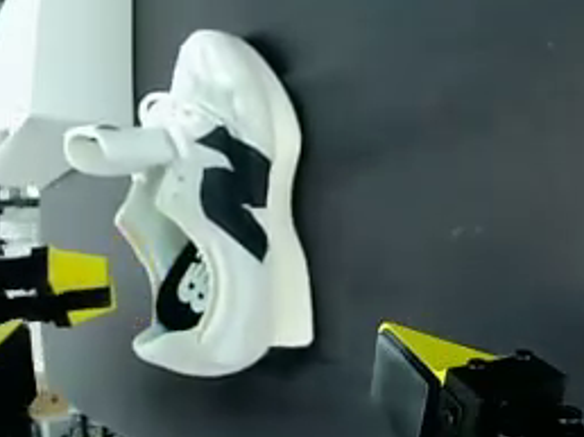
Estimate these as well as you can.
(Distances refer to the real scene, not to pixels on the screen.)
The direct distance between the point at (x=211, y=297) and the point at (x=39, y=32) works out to 40.1 cm.
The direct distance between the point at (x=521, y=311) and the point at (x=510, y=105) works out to 12.0 cm.
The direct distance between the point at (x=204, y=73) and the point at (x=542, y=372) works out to 35.3 cm.
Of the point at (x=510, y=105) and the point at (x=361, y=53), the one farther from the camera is the point at (x=361, y=53).
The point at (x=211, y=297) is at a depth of 32.4 cm.
